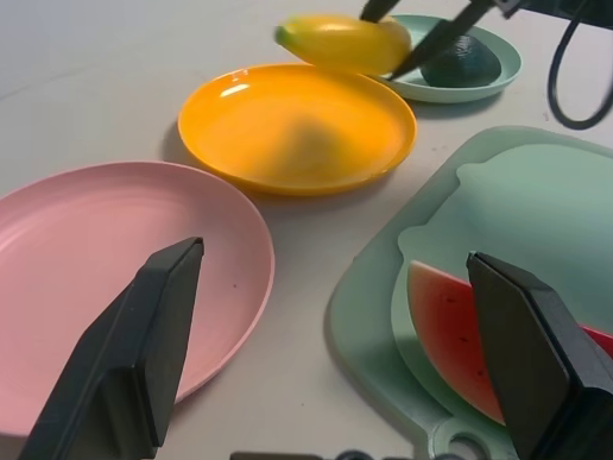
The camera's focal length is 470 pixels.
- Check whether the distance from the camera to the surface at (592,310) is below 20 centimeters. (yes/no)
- no
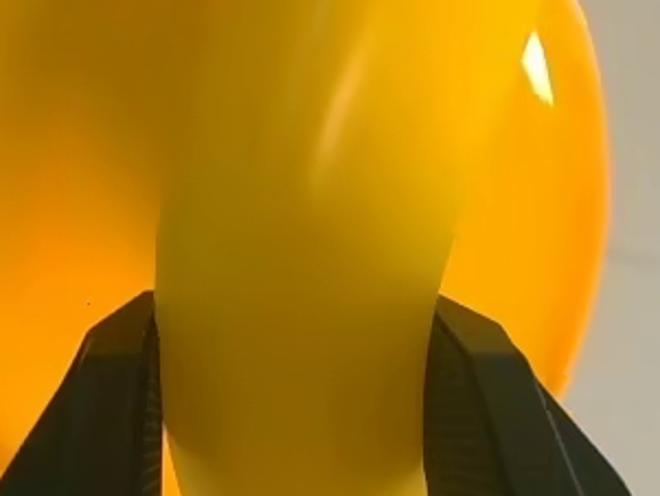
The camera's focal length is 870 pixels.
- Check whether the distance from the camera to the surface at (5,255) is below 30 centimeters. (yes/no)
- yes
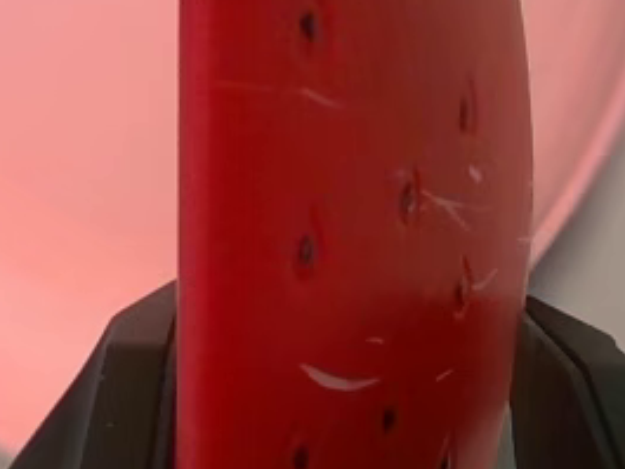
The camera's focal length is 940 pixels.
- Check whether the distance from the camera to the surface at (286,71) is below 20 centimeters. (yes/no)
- yes
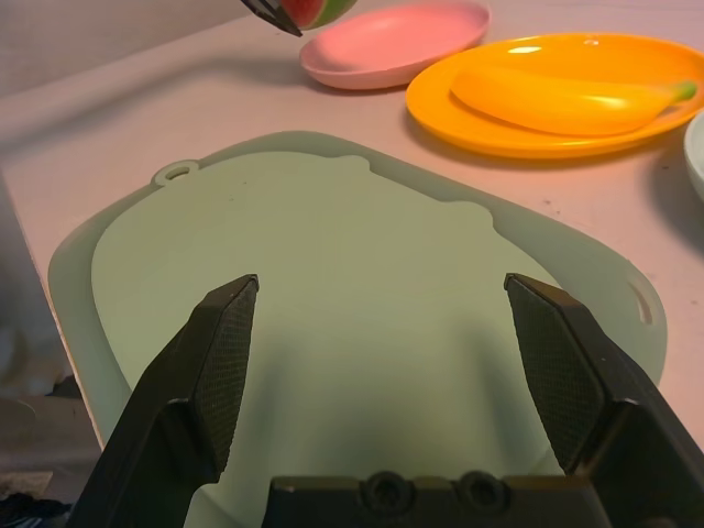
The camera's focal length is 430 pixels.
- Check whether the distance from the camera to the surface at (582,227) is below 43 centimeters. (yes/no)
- yes
